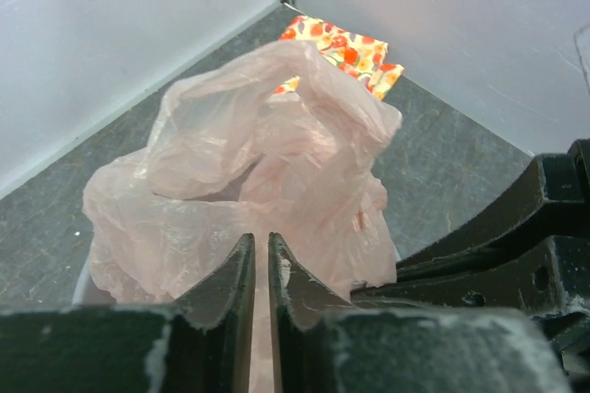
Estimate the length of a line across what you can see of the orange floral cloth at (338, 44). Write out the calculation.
Real size ≈ 24.7 cm
Edge pixels: (295, 18), (397, 79)
Size in pixels = √((397 - 295)² + (79 - 18)²) = 119 px
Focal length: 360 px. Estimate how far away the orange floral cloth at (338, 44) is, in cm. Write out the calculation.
Depth = focal length · real size / size in pixels = 360 · 24.7 / 119 = 74.7 cm
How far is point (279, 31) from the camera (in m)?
0.754
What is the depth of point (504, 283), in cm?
12.2
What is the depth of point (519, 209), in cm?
12.4
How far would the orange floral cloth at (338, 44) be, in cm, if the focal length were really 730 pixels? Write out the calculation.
Depth = focal length · real size / size in pixels = 730 · 24.7 / 119 = 151.5 cm
